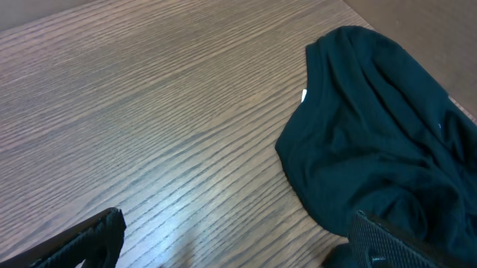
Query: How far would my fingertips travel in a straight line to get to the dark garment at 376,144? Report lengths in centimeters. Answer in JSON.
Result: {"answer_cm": 24.2}
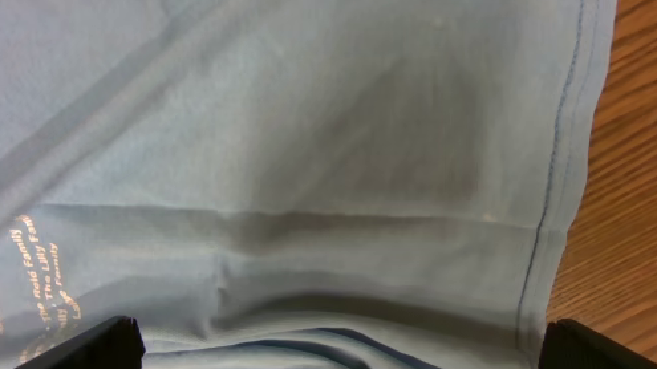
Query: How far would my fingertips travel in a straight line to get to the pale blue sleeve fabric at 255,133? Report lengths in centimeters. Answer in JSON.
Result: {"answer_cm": 12.1}
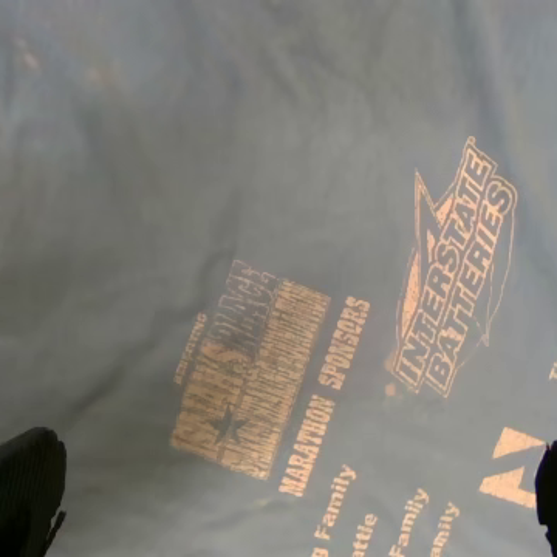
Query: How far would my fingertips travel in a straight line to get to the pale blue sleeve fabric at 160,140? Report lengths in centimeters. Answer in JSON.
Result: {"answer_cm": 15.9}
